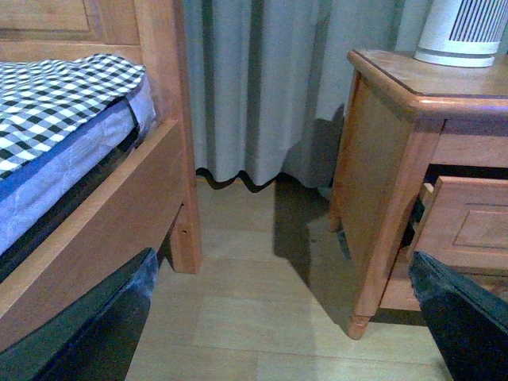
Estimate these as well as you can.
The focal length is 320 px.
how far ahead of the gripper tips is the wooden nightstand at x=422, y=121 along its axis
A rough figure will do. Use a full sentence.

Depth-wise, along the approach, the wooden nightstand at x=422, y=121 lies in front of the fingers by 0.30 m.

How much more must the gripper move forward for its fingers to be level with the drawer at x=463, y=226? A rough figure will do. Use a full sentence.

The axial distance from the jaws to the drawer at x=463, y=226 is 0.28 m.

gripper to the wooden nightstand at x=422, y=121: go left or go right? Use a full sentence.

The wooden nightstand at x=422, y=121 lies to the gripper's right.

What is the distance between the camera and the checked cover at x=50, y=97? A rough figure will do. Use a full sentence.

The distance from the camera to the checked cover at x=50, y=97 comes out to 0.33 m.

gripper to the checked cover at x=50, y=97: go left or go right? Use a full sentence.

Compared with the jaws, the checked cover at x=50, y=97 is off to the left.

Gripper needs to go left or right to reach the drawer at x=463, y=226? Use a full sentence.

Aligning the TCP with the drawer at x=463, y=226 requires a shift to the right.

